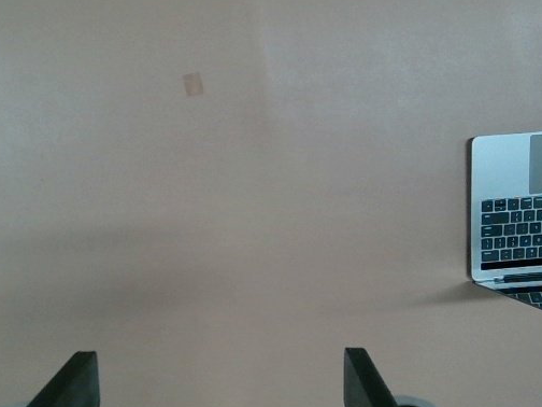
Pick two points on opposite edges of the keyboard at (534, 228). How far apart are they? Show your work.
Actual span ~ 10.0 cm
Edge pixels: (533, 197), (537, 263)
Span in the image = sqrt((537 - 533)**2 + (263 - 197)**2) = 66 px
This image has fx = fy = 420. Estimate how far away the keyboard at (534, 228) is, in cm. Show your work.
Distance from the camera = focal length * actual span / span in the image = 420 * 10.0 / 66 = 63.6 cm
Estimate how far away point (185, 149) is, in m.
0.581
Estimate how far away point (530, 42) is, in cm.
56.6
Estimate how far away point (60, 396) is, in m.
0.120
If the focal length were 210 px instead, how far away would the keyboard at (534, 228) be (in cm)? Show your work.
Distance from the camera = focal length * actual span / span in the image = 210 * 10.0 / 66 = 31.8 cm
